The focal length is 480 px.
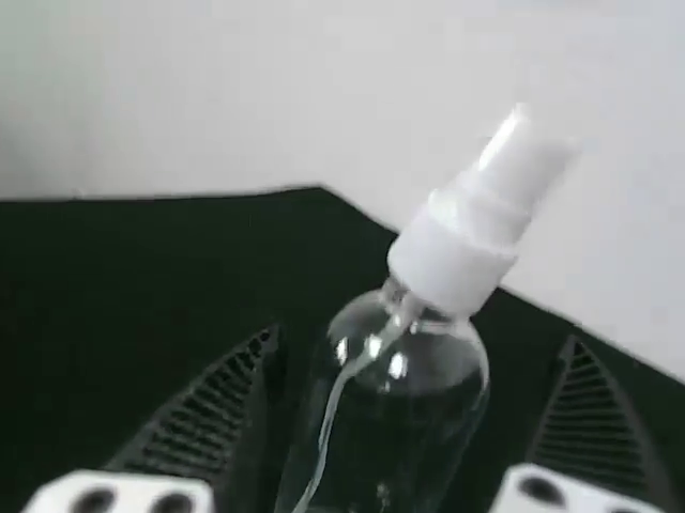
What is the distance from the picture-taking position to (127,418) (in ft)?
0.639

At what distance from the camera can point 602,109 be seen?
0.335 meters

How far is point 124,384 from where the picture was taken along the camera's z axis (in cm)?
21.0

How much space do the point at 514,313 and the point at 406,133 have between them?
0.686ft

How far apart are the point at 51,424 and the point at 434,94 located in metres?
0.377

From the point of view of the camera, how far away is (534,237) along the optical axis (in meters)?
0.380

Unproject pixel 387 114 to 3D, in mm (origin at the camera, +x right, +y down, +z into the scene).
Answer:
(51, -134, 475)

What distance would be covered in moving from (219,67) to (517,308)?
1.851ft

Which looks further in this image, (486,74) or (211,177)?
(211,177)

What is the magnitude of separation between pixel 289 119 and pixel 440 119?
0.226 m

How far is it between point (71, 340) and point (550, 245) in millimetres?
324

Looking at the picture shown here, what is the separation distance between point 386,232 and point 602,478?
1.134 ft

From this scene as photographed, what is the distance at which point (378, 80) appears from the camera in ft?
1.575

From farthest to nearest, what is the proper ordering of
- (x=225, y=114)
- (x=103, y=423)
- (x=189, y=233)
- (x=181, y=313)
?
(x=225, y=114)
(x=189, y=233)
(x=181, y=313)
(x=103, y=423)

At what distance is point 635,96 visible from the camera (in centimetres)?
32.0

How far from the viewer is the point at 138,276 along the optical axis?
0.286 m

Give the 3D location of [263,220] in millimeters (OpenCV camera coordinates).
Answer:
(-58, -25, 388)

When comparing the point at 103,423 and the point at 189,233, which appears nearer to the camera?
the point at 103,423

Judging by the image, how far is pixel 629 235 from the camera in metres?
0.331

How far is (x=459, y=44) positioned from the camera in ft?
1.340

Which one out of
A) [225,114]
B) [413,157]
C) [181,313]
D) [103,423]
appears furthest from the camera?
[225,114]

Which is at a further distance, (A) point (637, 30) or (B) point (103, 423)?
(A) point (637, 30)

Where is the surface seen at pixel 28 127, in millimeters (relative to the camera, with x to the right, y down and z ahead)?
(-1012, -408, 1605)
